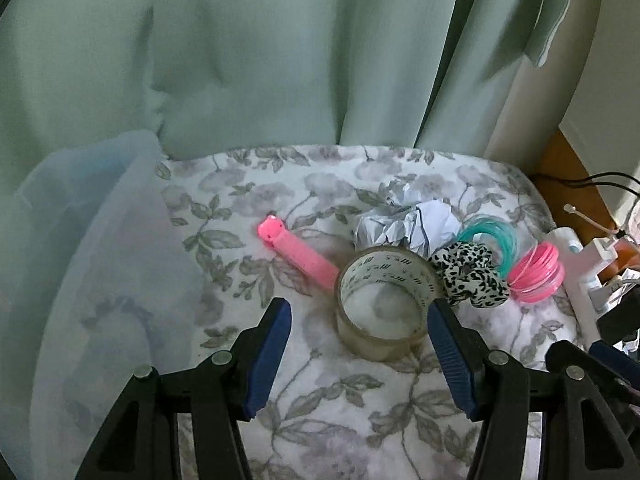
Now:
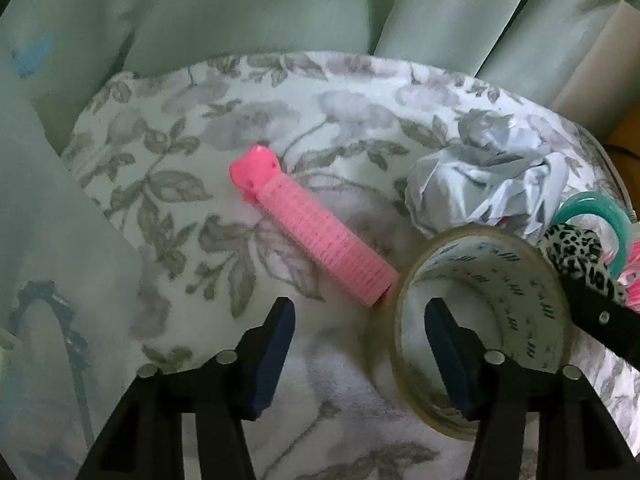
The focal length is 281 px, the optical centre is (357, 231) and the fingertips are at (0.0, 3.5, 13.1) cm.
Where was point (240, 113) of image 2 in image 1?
[255, 192]
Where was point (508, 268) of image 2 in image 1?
[409, 269]
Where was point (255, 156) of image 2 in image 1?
[270, 221]
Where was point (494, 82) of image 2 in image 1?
[429, 148]
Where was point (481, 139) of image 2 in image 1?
[389, 200]
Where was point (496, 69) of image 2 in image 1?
[428, 138]
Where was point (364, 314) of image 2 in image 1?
[332, 301]
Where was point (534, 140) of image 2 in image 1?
[419, 195]
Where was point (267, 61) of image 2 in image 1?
[269, 153]
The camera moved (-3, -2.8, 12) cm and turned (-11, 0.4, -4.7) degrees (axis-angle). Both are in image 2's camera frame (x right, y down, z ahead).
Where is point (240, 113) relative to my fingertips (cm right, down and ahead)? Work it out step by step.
Match in image 1: (255, 192)
Lens distortion: too large to triangulate
Depth ≈ 19.3 cm
Right of the camera ≈ -9.2 cm
Down from the camera ≈ -9.2 cm
From the fingertips = (right, down, depth) - fingertips = (-9.2, -9.2, 19.3) - (0.0, 3.5, 13.1) = (-9.2, -12.7, 6.2) cm
Between the fingers? no
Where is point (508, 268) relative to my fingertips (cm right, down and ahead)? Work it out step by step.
Match in image 1: (409, 269)
Lens distortion: too large to triangulate
Depth ≈ 11.6 cm
Right of the camera ≈ 7.0 cm
Down from the camera ≈ 1.7 cm
From the fingertips = (right, down, depth) - fingertips = (7.0, 1.7, 11.6) - (0.0, 3.5, 13.1) = (7.0, -1.8, -1.5) cm
Between the fingers? no
